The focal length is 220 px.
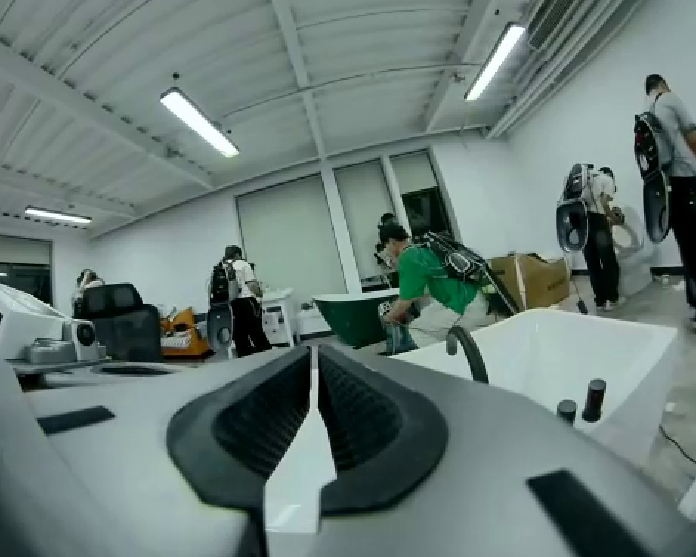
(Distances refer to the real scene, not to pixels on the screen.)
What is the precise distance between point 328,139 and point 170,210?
321.9cm

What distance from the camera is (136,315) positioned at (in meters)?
0.968

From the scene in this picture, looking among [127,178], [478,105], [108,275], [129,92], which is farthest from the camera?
[108,275]

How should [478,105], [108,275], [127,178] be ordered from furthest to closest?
[108,275] > [478,105] > [127,178]

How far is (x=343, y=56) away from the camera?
1509 mm

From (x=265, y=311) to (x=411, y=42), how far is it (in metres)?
3.613

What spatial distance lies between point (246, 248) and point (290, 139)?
1.915m

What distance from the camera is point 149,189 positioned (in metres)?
2.663

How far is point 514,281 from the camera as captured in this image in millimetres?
2185

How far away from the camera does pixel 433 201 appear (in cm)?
351.0

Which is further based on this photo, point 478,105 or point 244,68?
point 478,105

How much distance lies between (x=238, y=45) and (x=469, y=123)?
3.581 metres

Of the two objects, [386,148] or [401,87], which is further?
[386,148]

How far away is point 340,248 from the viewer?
11.154 feet

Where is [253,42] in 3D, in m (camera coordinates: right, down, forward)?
(-0.701, -1.882, 1.067)

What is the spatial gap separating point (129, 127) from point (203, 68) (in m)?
1.114

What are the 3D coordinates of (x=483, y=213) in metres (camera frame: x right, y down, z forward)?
(2.202, -0.955, 3.264)

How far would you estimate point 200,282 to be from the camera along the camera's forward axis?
3.377 m

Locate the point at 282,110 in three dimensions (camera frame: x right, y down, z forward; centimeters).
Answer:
(-71.0, -194.1, 204.0)

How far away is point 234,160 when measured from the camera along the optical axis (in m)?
2.771

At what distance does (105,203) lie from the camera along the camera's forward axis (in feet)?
7.734

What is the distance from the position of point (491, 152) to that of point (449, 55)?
203.4 centimetres

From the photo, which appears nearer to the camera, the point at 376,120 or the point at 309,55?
the point at 309,55
